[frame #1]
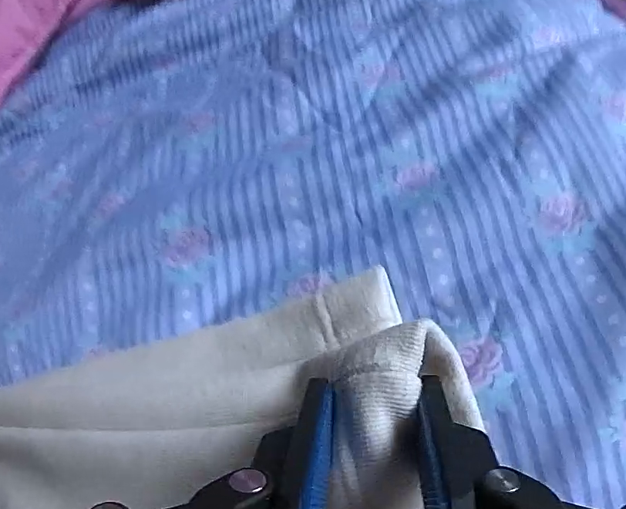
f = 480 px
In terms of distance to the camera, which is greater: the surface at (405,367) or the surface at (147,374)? the surface at (147,374)
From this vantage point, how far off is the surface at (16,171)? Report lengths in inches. ~12 in
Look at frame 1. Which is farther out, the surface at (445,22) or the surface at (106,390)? the surface at (445,22)
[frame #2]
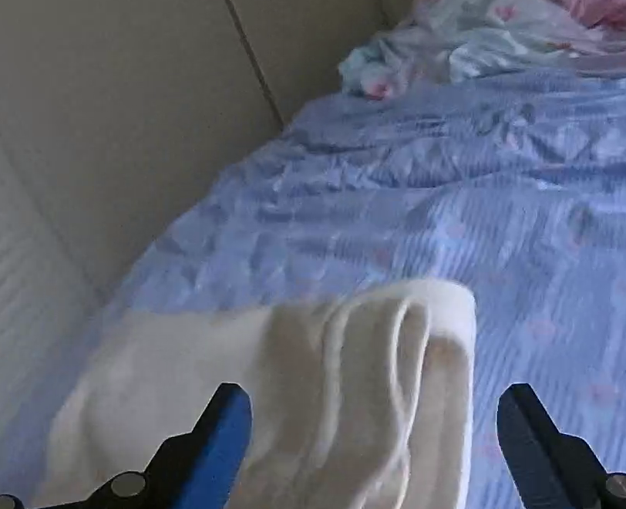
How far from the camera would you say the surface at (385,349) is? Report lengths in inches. ~8 in
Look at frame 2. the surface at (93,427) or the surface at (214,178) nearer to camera the surface at (93,427)
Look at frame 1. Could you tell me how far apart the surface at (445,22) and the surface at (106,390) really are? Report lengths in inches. ~10 in
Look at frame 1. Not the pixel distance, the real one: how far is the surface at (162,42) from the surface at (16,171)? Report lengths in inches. ~6 in
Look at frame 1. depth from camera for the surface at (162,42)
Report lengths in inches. ~13 in
